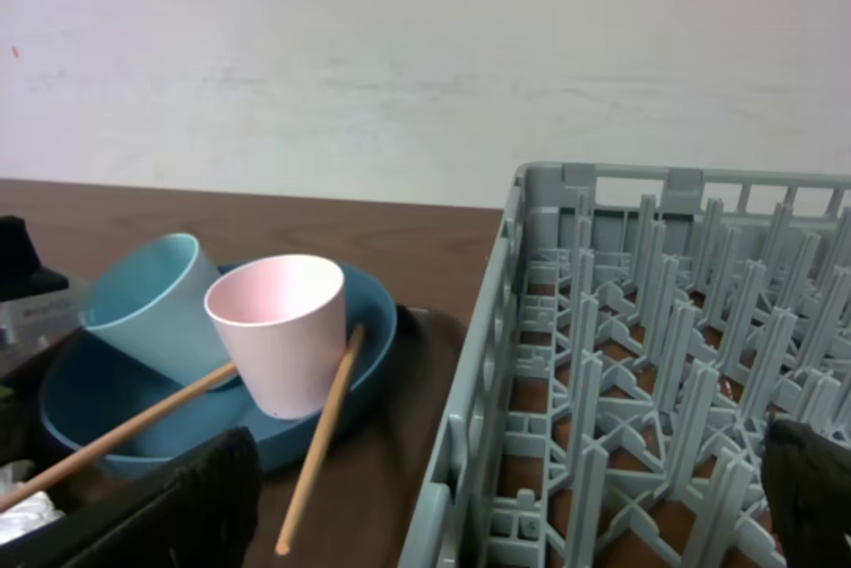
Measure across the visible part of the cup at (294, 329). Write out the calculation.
Actual span ≈ 6.7 cm
Endpoints: (235, 361), (344, 304)
Span in the image = √((344 - 235)² + (361 - 304)²) = 123 px
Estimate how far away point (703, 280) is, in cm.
45.4
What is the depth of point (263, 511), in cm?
27.0
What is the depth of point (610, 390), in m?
0.341
